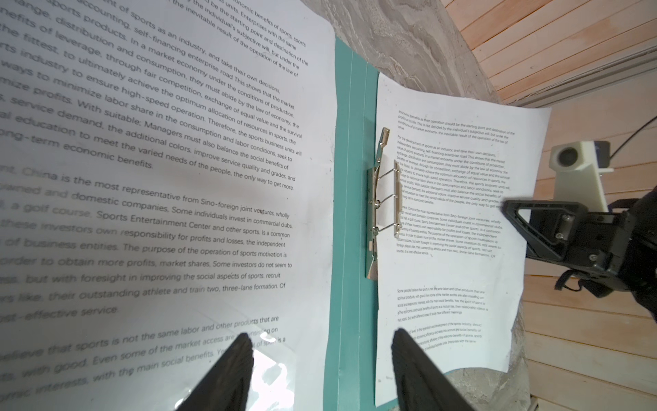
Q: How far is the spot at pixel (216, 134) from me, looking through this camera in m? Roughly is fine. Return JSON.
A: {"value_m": 0.14}
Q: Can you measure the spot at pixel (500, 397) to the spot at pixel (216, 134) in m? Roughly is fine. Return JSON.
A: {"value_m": 0.58}
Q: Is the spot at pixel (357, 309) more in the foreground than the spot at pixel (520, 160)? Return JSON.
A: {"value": true}
